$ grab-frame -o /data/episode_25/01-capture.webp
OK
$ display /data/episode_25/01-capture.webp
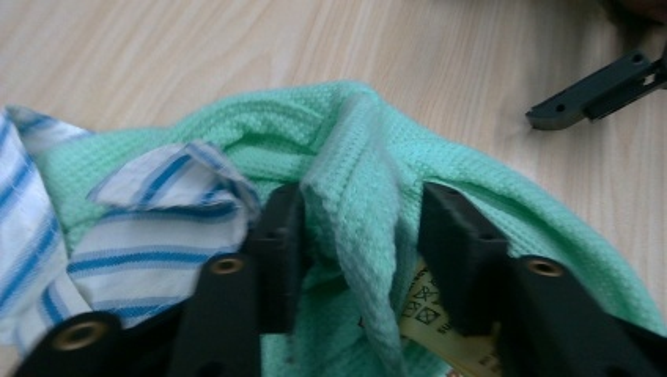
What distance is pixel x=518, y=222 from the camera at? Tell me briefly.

Roughly 113 mm.

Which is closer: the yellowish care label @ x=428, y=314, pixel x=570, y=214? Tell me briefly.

I'd say the yellowish care label @ x=428, y=314.

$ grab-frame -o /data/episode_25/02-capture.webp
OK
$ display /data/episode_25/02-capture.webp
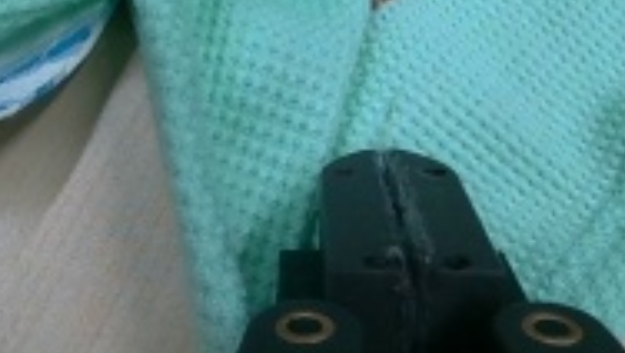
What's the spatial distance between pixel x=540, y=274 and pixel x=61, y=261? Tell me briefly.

I get 71 mm.

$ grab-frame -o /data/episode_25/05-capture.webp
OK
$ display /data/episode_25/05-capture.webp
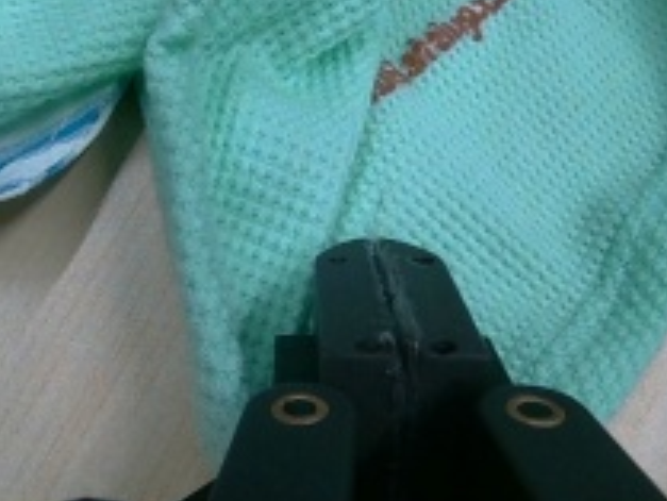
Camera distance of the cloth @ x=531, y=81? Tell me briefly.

137 mm.

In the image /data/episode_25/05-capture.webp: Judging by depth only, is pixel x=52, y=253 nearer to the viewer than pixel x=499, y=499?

no

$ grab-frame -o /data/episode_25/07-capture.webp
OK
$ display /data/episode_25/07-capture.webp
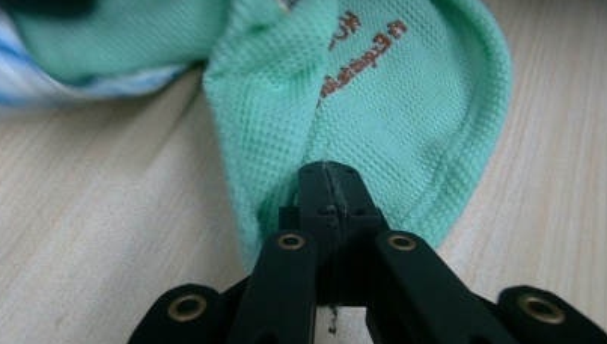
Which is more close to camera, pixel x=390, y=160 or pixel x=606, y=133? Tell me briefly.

That's pixel x=390, y=160.

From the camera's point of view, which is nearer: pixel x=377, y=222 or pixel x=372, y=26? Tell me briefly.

Pretty sure it's pixel x=377, y=222.

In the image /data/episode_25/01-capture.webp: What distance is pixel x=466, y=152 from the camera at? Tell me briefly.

It's 118 mm away.

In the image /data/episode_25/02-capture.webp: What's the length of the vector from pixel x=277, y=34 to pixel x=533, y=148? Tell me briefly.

About 44 mm.

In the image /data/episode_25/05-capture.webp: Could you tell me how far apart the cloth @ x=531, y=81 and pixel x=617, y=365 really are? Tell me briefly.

Straight line: 57 mm.

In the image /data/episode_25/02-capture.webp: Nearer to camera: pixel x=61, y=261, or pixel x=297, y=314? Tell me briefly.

That would be pixel x=297, y=314.

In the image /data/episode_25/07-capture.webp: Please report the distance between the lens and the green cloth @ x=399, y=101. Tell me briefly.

Somewhere near 132 mm.

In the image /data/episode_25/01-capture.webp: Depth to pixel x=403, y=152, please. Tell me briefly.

I'd say 112 mm.

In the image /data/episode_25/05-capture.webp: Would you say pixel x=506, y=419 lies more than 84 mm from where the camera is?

no

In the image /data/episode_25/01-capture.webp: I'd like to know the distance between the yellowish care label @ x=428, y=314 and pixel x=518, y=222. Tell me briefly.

Close to 51 mm.

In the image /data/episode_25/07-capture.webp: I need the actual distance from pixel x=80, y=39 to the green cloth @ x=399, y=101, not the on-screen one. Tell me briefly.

117 mm or so.

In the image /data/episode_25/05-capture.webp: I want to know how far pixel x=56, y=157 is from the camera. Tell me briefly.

That's 105 mm.

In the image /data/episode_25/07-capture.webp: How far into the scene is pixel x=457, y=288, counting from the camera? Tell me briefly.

Somewhere near 55 mm.

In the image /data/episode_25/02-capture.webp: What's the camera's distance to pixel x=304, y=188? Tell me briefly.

The camera is 98 mm from pixel x=304, y=188.

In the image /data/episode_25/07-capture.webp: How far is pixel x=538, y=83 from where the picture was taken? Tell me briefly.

151 mm, roughly.

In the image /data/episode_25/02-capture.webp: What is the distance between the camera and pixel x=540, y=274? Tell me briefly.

105 mm, roughly.

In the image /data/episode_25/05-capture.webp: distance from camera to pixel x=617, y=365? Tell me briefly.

115 mm, roughly.

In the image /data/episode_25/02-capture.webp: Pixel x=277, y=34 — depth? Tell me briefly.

Pixel x=277, y=34 sits about 101 mm away.

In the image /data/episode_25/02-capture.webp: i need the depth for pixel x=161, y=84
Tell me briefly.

It's 97 mm away.

